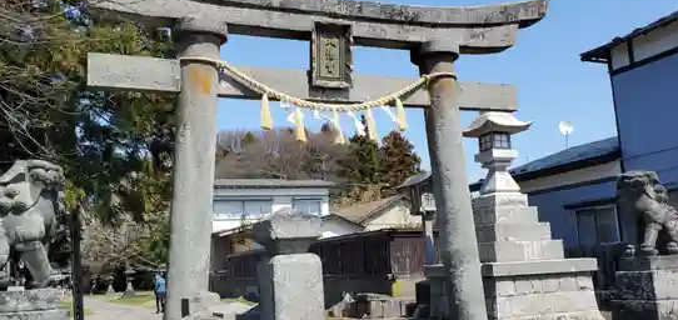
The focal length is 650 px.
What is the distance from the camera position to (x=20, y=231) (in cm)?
664

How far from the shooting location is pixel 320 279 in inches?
185

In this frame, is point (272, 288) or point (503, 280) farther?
point (503, 280)

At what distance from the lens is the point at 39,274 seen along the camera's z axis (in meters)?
6.66

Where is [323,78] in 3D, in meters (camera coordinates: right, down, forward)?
(-0.21, -1.12, 8.79)

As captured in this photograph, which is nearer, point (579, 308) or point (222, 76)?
point (222, 76)

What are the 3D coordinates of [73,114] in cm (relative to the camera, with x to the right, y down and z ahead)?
(-483, -83, 1173)

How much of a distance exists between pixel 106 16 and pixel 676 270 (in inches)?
291

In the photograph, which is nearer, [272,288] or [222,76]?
[272,288]

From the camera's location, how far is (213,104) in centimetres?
794

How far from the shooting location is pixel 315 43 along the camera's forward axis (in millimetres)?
8753

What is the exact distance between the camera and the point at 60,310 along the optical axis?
257 inches

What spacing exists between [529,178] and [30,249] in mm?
17808

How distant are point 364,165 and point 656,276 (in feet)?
129

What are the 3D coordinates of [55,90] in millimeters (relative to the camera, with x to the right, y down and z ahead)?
(-4384, -1075, 9981)

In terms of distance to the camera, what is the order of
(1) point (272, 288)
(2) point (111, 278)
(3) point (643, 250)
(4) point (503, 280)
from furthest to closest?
(2) point (111, 278)
(4) point (503, 280)
(3) point (643, 250)
(1) point (272, 288)

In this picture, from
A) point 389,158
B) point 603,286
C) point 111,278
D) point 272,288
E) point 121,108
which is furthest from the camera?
point 389,158

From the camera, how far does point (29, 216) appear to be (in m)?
6.74

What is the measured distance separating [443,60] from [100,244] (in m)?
27.2

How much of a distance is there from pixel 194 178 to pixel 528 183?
16588 mm

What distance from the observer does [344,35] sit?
8.92 meters

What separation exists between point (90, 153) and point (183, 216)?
6.31 m

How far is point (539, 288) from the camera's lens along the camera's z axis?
424 inches
